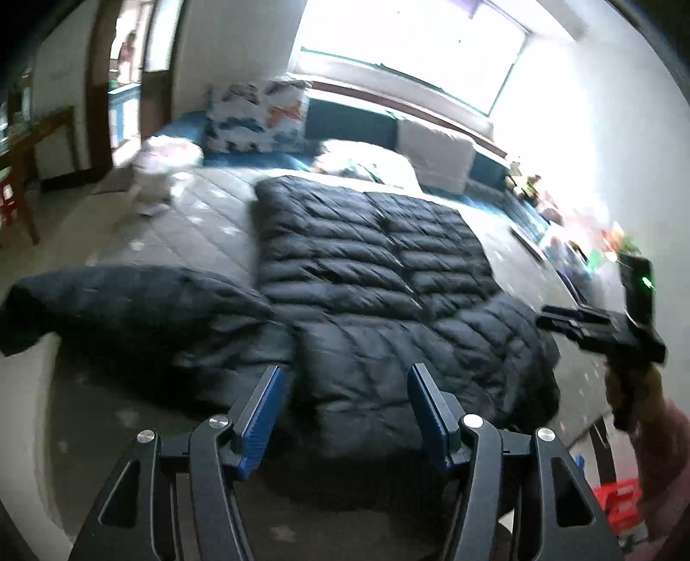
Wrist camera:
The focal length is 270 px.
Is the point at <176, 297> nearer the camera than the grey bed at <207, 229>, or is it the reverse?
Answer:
the point at <176, 297>
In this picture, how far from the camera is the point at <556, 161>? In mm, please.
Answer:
around 1736mm
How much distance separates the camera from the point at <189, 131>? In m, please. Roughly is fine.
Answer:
around 1.08m
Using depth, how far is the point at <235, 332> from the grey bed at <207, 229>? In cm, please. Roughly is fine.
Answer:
around 28cm
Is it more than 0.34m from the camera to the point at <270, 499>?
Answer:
no
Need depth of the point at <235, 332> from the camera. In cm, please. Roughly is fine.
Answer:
around 23cm
